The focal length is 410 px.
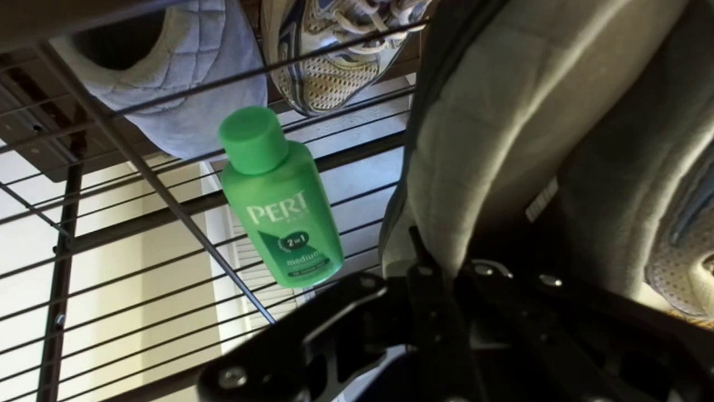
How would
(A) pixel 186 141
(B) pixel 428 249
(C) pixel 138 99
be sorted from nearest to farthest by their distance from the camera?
(B) pixel 428 249
(C) pixel 138 99
(A) pixel 186 141

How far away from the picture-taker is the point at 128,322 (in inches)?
43.49

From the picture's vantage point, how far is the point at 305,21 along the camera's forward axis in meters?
0.263

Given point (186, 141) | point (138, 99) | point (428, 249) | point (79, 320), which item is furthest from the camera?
point (79, 320)

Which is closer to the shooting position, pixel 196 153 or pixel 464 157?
pixel 464 157

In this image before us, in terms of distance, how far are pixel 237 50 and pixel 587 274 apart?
0.228 m

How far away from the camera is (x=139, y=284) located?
1.194m

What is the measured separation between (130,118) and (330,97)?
134mm

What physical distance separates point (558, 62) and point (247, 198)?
117 mm

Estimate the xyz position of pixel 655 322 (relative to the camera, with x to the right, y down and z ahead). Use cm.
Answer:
(7.3, 2.9, 10.1)

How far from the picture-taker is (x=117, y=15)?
11.2cm

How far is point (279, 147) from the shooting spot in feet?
0.520

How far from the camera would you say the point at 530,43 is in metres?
0.095

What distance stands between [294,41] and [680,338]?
25.8cm

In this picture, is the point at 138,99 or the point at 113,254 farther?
the point at 113,254

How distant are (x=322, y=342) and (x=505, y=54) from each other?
0.268ft

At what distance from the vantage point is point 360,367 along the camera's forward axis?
117mm

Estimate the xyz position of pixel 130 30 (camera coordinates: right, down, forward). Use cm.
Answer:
(-13.6, -10.3, 24.5)

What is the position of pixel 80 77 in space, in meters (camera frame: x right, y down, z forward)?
(-0.145, -0.065, 0.213)

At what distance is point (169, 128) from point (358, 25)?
0.441 feet

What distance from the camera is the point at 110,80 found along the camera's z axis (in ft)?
0.699

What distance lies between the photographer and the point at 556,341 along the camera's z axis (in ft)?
0.289
